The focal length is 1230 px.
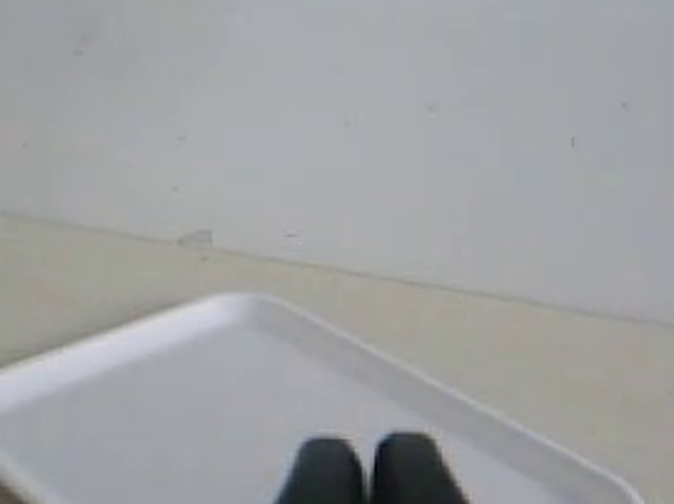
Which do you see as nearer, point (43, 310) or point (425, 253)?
point (43, 310)

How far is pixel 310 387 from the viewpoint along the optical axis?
1.944 ft

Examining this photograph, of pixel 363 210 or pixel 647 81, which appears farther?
pixel 363 210

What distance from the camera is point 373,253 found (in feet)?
2.332

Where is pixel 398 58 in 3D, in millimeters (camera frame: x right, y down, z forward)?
(33, -104, 657)

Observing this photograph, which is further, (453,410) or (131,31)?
(131,31)

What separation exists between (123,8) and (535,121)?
0.772ft

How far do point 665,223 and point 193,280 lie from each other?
0.859 ft

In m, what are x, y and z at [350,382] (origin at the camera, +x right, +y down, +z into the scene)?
(0.007, 0.063, 0.600)

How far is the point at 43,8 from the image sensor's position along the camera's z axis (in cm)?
69.2

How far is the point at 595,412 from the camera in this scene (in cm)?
59.8

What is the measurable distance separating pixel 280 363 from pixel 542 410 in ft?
0.427

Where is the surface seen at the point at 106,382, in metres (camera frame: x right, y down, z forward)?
(-0.107, 0.061, 0.581)

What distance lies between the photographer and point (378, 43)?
65.6 cm

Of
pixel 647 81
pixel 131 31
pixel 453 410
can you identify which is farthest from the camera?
pixel 131 31

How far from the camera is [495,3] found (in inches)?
24.88

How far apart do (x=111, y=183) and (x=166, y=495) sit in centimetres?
27.1

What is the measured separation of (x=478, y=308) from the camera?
694 mm

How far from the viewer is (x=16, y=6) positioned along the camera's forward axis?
0.695 m

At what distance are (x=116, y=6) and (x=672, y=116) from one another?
308 mm

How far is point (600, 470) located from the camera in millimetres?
533

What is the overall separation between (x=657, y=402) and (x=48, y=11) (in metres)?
0.392

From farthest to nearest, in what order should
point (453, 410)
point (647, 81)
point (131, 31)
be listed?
1. point (131, 31)
2. point (647, 81)
3. point (453, 410)
